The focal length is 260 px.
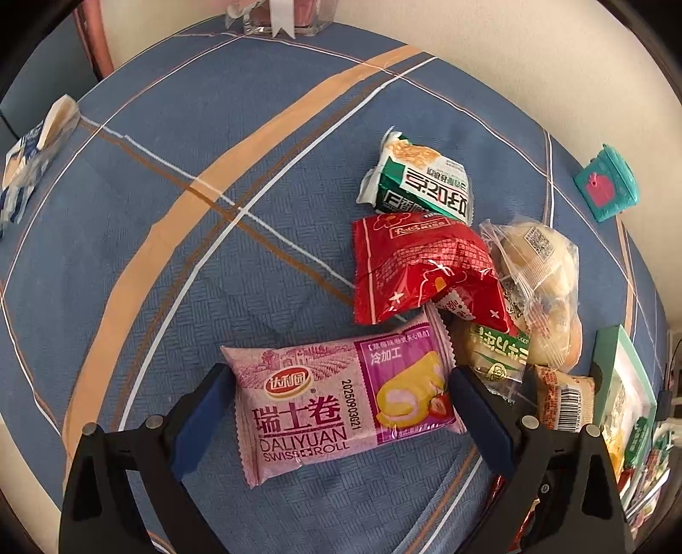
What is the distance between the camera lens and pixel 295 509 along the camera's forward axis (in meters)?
0.10

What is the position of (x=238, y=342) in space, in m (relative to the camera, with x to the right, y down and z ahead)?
(-0.050, 0.024, 0.120)

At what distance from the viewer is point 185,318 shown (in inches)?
4.65

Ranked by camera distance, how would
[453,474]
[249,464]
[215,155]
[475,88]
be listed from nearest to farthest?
[249,464], [453,474], [215,155], [475,88]

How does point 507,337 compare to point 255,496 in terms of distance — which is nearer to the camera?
point 255,496

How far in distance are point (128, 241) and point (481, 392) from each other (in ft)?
0.66

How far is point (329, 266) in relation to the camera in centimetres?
13.7

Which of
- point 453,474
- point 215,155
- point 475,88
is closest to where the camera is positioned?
point 453,474

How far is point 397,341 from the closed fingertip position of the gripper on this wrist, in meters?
0.04

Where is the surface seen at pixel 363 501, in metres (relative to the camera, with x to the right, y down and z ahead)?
(0.013, 0.112, 0.108)

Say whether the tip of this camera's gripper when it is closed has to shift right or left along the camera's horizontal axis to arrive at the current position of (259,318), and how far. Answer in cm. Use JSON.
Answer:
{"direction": "left", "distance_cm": 3.9}

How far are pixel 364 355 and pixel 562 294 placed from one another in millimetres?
115

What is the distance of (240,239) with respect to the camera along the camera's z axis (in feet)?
0.44

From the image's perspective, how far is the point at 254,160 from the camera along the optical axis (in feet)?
0.48

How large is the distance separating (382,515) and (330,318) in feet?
0.39

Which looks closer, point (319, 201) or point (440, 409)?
point (440, 409)

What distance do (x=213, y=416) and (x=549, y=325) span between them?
169 millimetres

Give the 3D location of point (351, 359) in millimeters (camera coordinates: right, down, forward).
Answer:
(4, 26, 99)

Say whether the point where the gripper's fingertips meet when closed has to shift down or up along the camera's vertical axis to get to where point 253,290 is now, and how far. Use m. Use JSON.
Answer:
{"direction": "up", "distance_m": 0.036}

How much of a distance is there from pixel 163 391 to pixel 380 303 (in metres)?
0.12

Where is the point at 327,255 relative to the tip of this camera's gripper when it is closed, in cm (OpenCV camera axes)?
(-0.7, -5.5, 0.8)

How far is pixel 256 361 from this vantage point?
0.10 metres

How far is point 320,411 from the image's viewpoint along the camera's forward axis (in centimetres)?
9.2

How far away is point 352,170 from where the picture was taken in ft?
0.51

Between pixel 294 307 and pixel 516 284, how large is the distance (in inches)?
4.33

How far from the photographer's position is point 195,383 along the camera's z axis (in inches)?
4.37

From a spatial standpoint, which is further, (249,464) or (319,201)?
(319,201)
